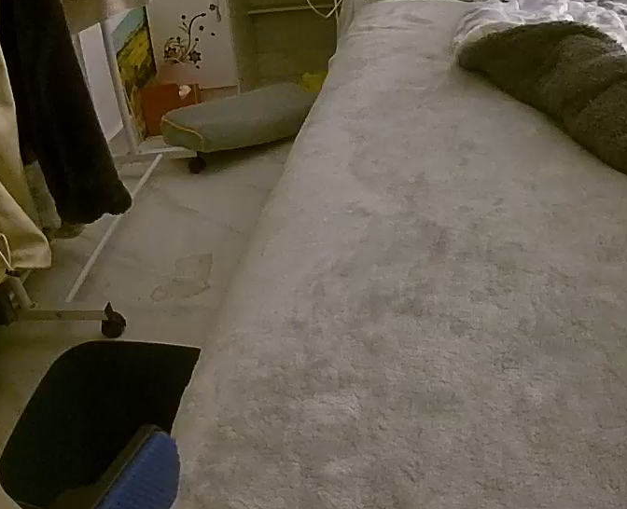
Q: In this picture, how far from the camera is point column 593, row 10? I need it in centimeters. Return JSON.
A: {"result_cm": 95.3}
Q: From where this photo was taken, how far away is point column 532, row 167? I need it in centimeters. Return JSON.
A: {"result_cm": 49.8}
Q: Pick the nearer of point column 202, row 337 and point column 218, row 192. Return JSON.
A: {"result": "point column 202, row 337"}
